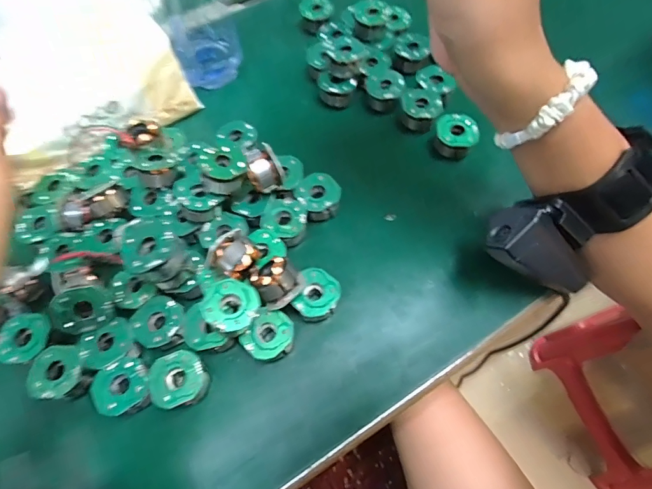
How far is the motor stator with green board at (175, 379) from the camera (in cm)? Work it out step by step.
Edges: (147, 379), (209, 379)
True span ≈ 3.8 cm
Span in the image = 209 - 147 = 62 px
Focal length ≈ 400 px
Depth = focal length * true span / span in the image = 400 * 3.8 / 62 = 24.5 cm
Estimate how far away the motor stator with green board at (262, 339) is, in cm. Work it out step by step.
Edges: (238, 337), (294, 337)
True span ≈ 3.6 cm
Span in the image = 294 - 238 = 56 px
Depth = focal length * true span / span in the image = 400 * 3.6 / 56 = 25.7 cm
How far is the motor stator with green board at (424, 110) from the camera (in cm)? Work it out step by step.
Edges: (421, 88), (421, 133)
True span ≈ 3.7 cm
Span in the image = 133 - 88 = 45 px
Depth = focal length * true span / span in the image = 400 * 3.7 / 45 = 32.9 cm
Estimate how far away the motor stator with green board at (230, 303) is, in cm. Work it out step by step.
Edges: (199, 305), (261, 305)
True span ≈ 3.7 cm
Span in the image = 261 - 199 = 62 px
Depth = focal length * true span / span in the image = 400 * 3.7 / 62 = 23.9 cm
